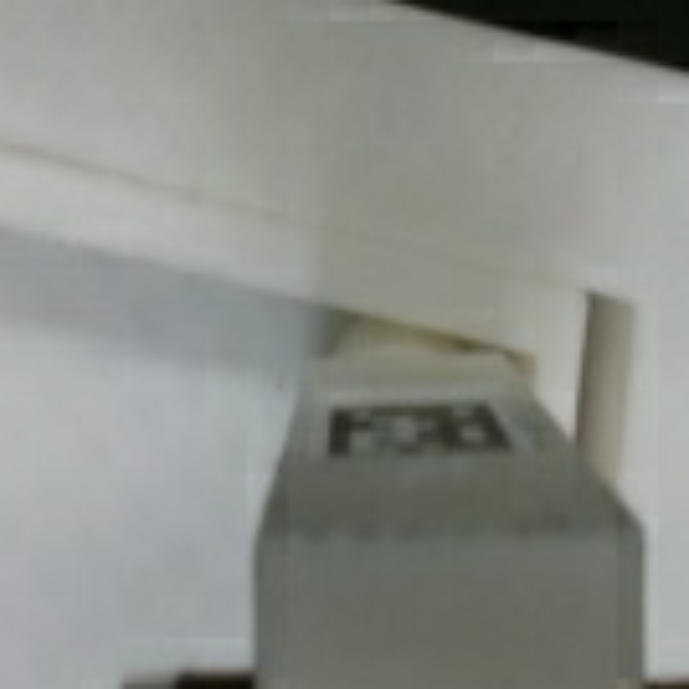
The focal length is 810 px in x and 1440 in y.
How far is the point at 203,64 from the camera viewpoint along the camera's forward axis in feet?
0.398

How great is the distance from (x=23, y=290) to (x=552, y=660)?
0.392 ft

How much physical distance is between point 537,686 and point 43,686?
126 mm

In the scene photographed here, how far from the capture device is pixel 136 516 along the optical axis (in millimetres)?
158

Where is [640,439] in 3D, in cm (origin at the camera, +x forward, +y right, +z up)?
(12.4, 4.6, -0.8)

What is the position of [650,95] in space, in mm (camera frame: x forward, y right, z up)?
(118, 45, 21)

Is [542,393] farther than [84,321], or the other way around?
[84,321]

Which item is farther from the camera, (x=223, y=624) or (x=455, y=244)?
(x=223, y=624)

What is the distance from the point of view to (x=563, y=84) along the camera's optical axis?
11.9 cm

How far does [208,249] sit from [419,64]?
3.6 centimetres

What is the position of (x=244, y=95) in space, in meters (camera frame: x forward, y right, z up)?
(0.121, -0.015, 0.021)

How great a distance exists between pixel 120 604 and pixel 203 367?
0.031 metres

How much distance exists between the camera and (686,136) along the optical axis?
0.390ft

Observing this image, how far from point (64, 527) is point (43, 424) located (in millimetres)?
12

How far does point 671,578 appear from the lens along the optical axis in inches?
4.93

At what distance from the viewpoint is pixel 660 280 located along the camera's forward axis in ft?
0.398

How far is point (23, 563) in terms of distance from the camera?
0.527 ft

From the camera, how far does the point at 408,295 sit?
12.4 cm

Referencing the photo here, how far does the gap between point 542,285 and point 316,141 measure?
3.6 centimetres

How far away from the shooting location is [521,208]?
121 millimetres

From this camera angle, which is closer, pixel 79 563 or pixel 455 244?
pixel 455 244
